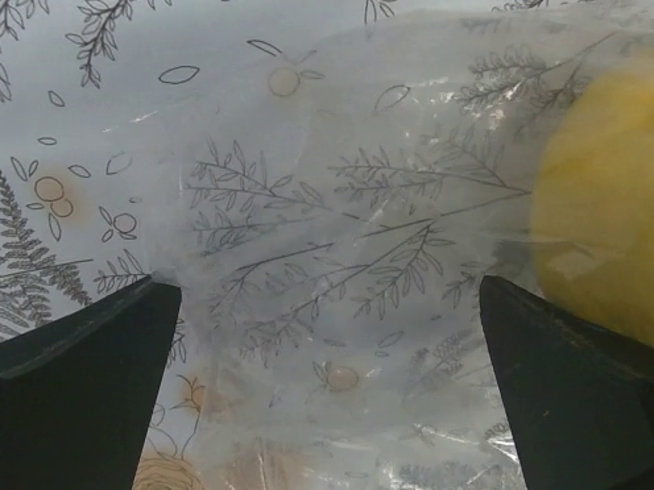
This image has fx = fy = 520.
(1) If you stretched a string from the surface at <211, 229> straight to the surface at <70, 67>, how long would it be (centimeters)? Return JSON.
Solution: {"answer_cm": 5.9}
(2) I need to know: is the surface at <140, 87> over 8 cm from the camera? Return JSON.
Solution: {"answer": true}
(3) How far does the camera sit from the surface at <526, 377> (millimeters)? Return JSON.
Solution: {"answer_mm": 115}
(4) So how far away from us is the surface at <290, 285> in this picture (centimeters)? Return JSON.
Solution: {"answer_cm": 16.3}
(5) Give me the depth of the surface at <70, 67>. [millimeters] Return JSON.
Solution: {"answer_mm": 140}
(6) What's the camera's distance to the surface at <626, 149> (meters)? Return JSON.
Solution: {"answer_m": 0.104}
